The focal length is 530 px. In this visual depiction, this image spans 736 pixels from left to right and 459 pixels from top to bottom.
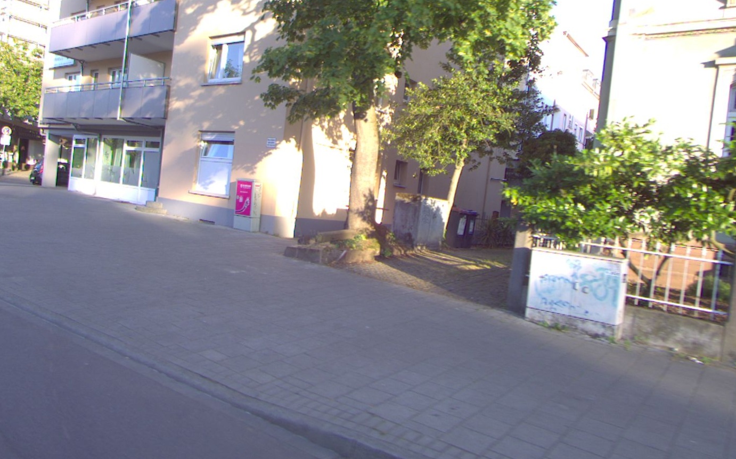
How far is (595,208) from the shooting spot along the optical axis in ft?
25.7

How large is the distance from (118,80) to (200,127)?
29.3ft

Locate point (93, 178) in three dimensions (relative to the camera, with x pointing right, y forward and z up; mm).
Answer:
(-12023, 22813, 2164)

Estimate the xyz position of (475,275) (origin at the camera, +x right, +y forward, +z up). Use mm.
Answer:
(2055, 10140, -853)

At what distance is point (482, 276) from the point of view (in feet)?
33.1

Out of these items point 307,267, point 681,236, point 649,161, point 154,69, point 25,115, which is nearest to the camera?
point 649,161

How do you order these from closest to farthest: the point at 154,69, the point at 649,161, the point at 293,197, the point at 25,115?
the point at 649,161 < the point at 293,197 < the point at 154,69 < the point at 25,115

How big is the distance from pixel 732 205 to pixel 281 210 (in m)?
10.1

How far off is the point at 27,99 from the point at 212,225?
99.5ft

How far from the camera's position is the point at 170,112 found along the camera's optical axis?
1687 centimetres

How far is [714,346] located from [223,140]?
1291 centimetres

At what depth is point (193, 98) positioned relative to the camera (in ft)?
52.7

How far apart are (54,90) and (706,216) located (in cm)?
2477

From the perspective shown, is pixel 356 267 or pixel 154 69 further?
pixel 154 69

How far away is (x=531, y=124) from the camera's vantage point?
1317cm

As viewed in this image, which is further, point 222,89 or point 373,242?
point 222,89

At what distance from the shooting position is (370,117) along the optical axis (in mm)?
11221

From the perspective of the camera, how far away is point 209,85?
15598 mm

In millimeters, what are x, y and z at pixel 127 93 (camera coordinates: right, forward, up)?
(-8464, 18230, 4584)

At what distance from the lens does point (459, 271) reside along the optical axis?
407 inches

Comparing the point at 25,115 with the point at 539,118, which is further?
the point at 25,115

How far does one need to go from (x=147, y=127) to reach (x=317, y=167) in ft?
30.4

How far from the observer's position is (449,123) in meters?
12.8
